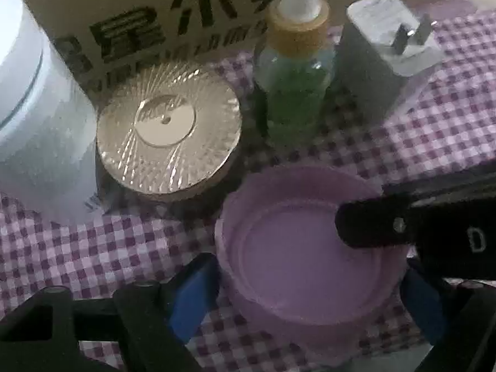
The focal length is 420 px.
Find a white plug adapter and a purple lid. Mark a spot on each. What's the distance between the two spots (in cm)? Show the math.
White plug adapter: pixel (385, 50), depth ≈ 15.6 cm
Purple lid: pixel (303, 245), depth ≈ 14.9 cm
Difference across the image ≈ 8.0 cm
Depth difference = 15.6 − 14.9 = 0.7 cm
Distance = √(difference across the image² + depth difference²) = √(8.0² + 0.7²) = 8.0 cm
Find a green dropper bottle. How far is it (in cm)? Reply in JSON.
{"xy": [295, 61], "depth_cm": 12.9}
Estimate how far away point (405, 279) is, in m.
0.125
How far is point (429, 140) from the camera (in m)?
0.194
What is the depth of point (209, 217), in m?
0.168
